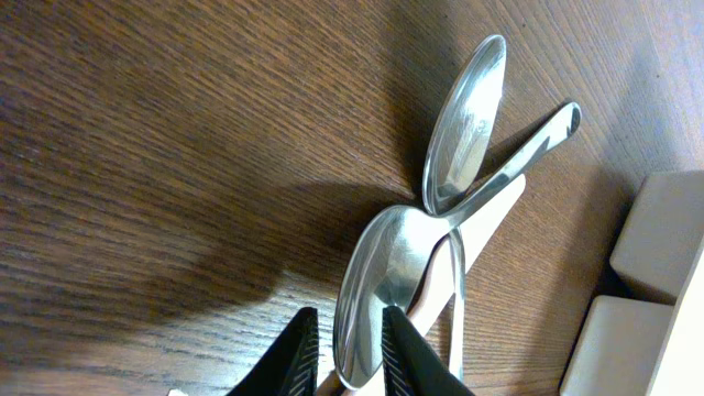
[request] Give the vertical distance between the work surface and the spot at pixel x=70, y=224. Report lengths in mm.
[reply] It's 0 millimeters up.
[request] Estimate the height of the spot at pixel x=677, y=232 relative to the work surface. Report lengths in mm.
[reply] Its height is 37 millimeters.
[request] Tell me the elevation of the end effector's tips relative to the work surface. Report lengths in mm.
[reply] The tips are 20 millimeters up.
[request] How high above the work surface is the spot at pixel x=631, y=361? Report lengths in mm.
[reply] It's 36 millimeters up.
